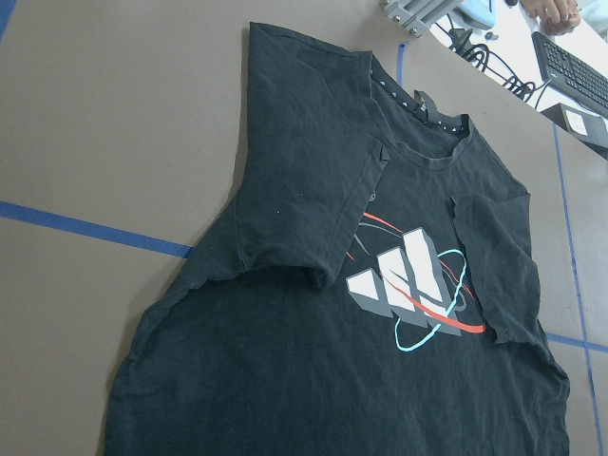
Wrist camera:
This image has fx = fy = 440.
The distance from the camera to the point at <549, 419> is 0.559 m.
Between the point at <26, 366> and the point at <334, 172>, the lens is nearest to the point at <26, 366>.
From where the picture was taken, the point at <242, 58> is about 0.430 m away.
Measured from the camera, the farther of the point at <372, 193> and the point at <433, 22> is the point at <433, 22>.
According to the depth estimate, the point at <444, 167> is 0.565 m from the camera.
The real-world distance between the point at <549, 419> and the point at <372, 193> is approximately 0.376 m.
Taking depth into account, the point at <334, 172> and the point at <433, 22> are 0.289 m apart.
